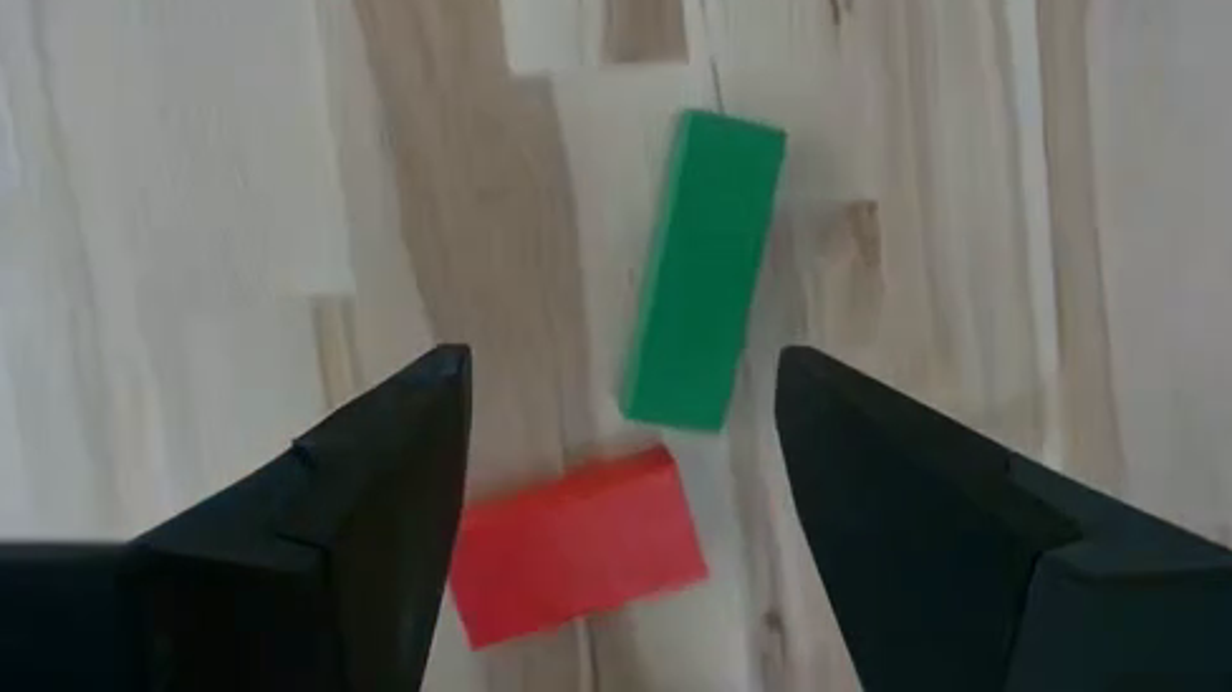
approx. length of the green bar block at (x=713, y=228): 0.07 m
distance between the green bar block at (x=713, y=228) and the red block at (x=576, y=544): 0.08 m
